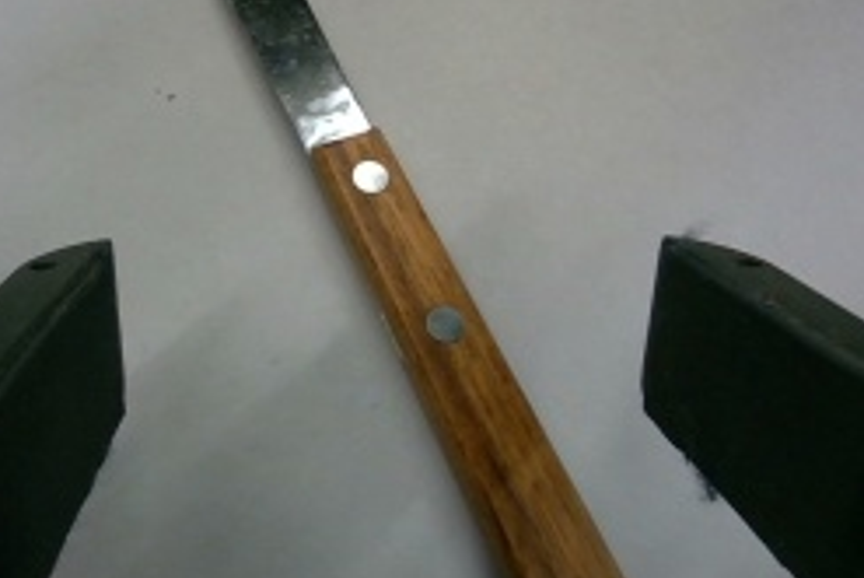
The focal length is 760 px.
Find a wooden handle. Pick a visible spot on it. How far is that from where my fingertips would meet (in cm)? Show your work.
Where the fingertips would meet: at (390, 282), depth ≈ 11.4 cm
Wooden handle: at (540, 527), depth ≈ 11.0 cm
Ahead = object depth - fingertip depth = 11.0 - 11.4 = -0.4 cm
Right of the fingertips ≈ 2.2 cm
Down from the fingertips ≈ 3.5 cm
Distance = sqrt(ahead^2 + right^2 + down^2) = sqrt((-0.4)^2 + 2.2^2 + 3.5^2) = 4.2 cm
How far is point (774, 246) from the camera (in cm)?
14.6
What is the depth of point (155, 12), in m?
0.15
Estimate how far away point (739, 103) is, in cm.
15.8
